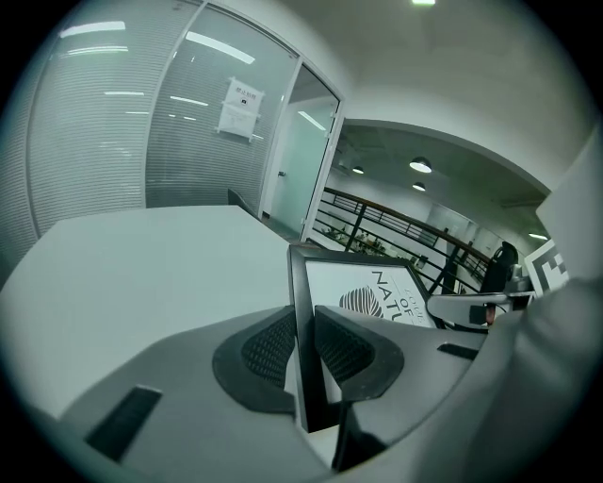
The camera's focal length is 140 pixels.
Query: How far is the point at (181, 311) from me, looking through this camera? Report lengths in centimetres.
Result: Approx. 19.2 centimetres
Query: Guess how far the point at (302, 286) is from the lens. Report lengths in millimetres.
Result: Approx. 120 millimetres
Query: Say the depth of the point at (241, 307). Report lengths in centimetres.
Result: Approx. 24.8 centimetres
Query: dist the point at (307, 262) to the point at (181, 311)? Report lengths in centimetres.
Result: Approx. 24.9 centimetres
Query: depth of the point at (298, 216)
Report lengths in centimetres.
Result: Approx. 245.5 centimetres
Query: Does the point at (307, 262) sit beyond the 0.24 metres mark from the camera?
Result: No
